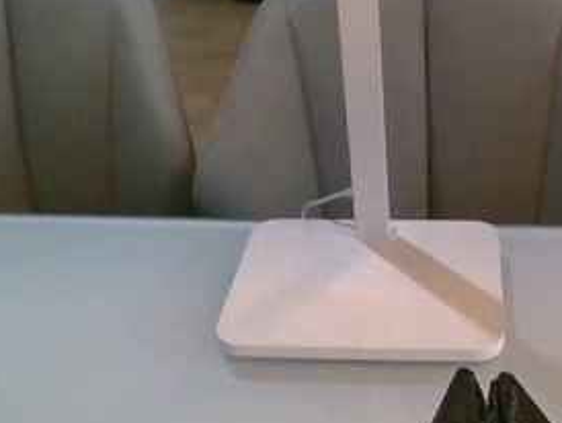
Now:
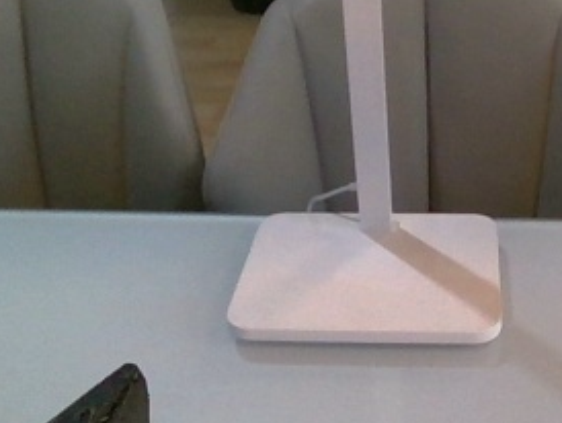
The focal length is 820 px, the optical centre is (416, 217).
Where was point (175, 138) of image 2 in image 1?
[164, 138]
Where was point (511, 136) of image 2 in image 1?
[513, 136]
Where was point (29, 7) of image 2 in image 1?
[14, 2]
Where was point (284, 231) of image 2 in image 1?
[277, 238]
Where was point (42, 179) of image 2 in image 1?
[28, 179]
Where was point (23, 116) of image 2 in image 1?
[9, 114]
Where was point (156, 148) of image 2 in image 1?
[146, 149]
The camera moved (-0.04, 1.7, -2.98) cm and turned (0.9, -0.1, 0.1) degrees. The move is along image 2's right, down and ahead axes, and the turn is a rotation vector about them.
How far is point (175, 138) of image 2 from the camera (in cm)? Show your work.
Match in image 1: (164, 138)
Lens distortion: small
With the camera's turn undone = (164, 138) rotated by (-0.9, 0.1, -0.1) degrees = (166, 151)
Shift in y = 151 - 138 = 13 px
Pixels from centre = 151 - 217 = -66 px
Depth = (focal length * move down - pixels from centre * move ahead) / shift = (820 * 1.7 - (-66) * (-2.98)) / 13 = (1394 - 196.68) / 13 = 1197.32 / 13 = 92.1 cm
